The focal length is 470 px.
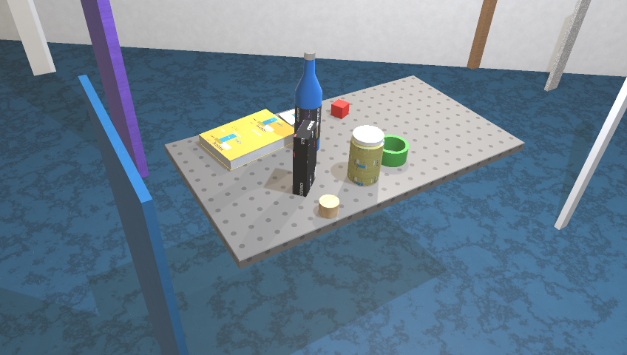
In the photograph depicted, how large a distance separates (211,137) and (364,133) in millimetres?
458

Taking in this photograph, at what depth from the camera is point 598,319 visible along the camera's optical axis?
2006 mm

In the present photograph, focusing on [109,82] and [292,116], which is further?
[109,82]

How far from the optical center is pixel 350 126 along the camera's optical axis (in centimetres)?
152.1

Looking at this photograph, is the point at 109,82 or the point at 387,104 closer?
the point at 387,104

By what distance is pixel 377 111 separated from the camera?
5.263 feet

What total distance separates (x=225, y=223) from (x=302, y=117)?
1.227ft

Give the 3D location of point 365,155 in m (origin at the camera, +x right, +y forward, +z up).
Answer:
(0.134, 1.219, 0.056)

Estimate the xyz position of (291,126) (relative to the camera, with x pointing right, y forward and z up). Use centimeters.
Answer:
(-6.7, 146.2, 15.9)

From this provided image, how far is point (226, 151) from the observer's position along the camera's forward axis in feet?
4.369

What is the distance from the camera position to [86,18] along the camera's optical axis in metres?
2.523

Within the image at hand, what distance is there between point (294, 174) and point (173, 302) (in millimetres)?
421

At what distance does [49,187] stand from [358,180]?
200.5 centimetres

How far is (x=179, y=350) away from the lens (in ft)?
3.636

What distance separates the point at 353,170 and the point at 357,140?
95mm

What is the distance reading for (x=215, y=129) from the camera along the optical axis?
141.6cm

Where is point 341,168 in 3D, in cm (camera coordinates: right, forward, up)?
(7.9, 134.7, 2.6)

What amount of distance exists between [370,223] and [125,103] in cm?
136.3

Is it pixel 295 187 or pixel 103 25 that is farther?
pixel 103 25

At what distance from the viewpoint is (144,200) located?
2.713 feet

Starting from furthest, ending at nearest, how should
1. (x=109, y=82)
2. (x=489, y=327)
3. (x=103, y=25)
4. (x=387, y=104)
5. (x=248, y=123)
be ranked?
(x=109, y=82) → (x=103, y=25) → (x=489, y=327) → (x=387, y=104) → (x=248, y=123)

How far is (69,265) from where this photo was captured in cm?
213.7

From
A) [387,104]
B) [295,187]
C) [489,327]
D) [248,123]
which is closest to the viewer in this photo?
[295,187]
